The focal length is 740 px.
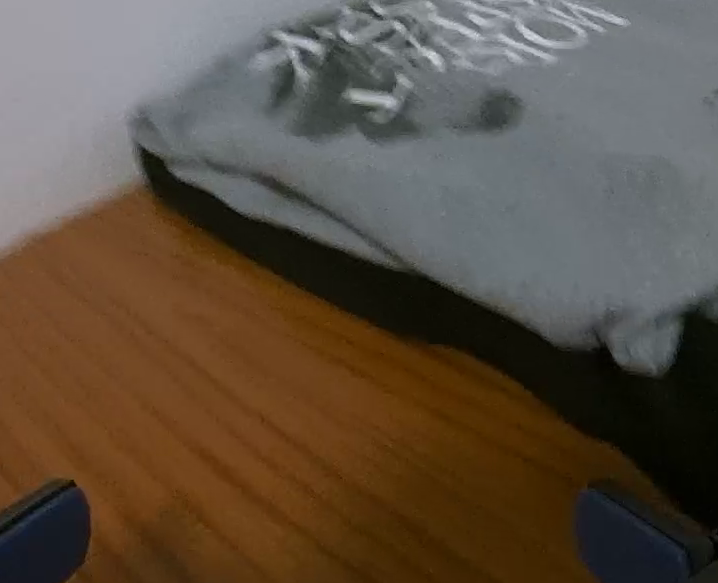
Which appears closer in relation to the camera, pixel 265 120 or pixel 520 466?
pixel 520 466

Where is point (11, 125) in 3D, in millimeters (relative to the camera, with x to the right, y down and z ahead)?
(-175, -86, 343)

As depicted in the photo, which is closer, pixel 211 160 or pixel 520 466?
pixel 520 466

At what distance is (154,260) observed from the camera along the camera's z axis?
329mm

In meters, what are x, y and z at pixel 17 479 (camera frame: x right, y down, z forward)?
(-0.110, 0.060, 0.216)

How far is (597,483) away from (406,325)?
124 mm

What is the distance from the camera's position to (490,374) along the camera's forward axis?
0.22 metres

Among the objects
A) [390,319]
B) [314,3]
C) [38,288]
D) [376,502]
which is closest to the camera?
[376,502]

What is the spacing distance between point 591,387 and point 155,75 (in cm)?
30.8

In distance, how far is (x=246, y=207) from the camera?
12.18 inches

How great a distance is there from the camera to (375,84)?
329 mm

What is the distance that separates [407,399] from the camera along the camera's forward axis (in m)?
0.22

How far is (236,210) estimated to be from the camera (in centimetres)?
31.6

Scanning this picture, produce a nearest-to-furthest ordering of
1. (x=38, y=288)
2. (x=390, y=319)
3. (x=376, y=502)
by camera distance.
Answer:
(x=376, y=502)
(x=390, y=319)
(x=38, y=288)

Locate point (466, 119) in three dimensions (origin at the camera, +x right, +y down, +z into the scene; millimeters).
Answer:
(40, -64, 272)

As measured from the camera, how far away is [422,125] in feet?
0.93

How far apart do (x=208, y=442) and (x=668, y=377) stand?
133 millimetres

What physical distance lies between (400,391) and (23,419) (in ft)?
0.44

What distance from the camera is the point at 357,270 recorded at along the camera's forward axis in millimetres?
260

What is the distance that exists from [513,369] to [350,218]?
0.08 metres

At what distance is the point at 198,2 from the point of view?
398mm
